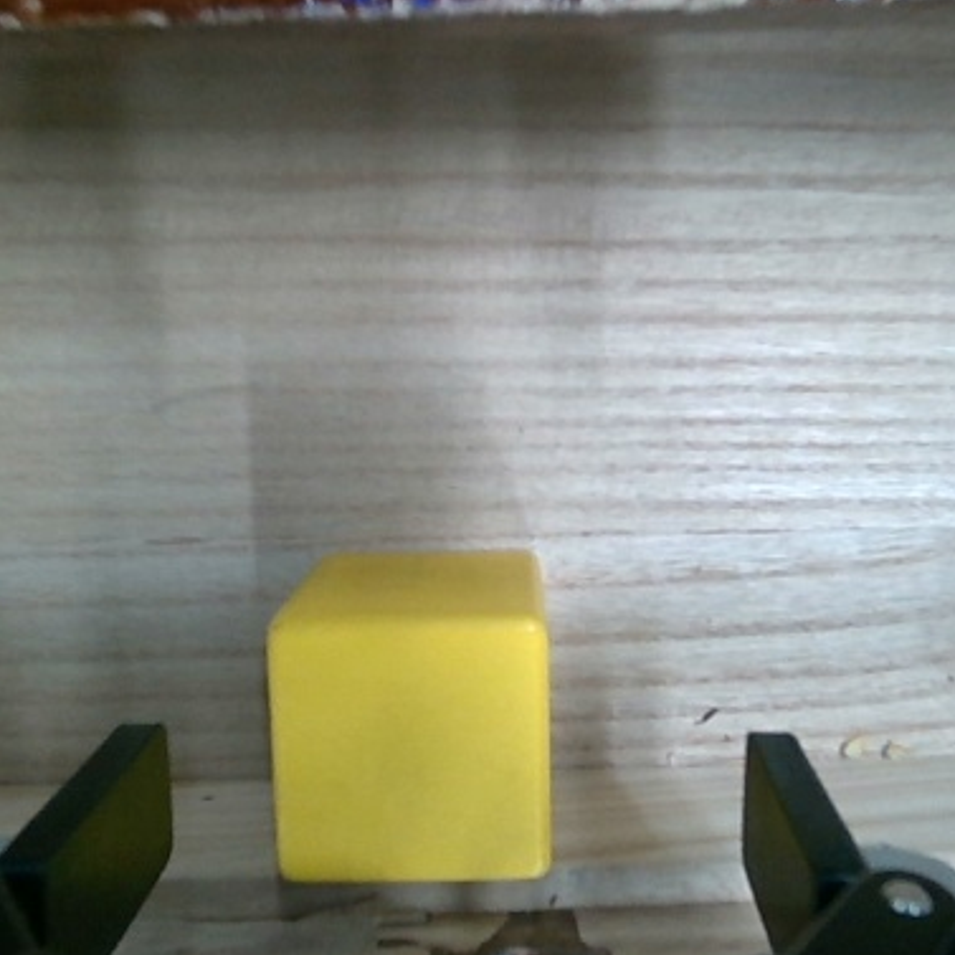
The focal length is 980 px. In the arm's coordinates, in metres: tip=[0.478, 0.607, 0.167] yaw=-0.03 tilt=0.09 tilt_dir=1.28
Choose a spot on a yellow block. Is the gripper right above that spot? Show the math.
Yellow block: pixel (411, 718)
Spot straight below the gripper: (468, 731)
Error right in the picture ≈ -0.010 m
Error up in the picture ≈ 0.003 m
Picture right, in the arm's axes = (cos(yaw), sin(yaw)) = (cos(-0.03), sin(-0.03)) = (1.000, -0.030)
Picture up, in the arm's axes = (-sin(yaw), cos(yaw)) = (0.030, 1.000)
Move = error right × picture right + error up × picture up = -0.010 × (1.000, -0.030) + 0.003 × (0.030, 1.000) = (-0.010, 0.003) m
Target = tip + move = (0.478, 0.607) + (-0.010, 0.003) = (0.468, 0.610) m
Length of the move = √((-0.010)² + 0.003²) = 0.010 m
Lined up (within 0.02 m)? 0.010 < 0.02, so yes
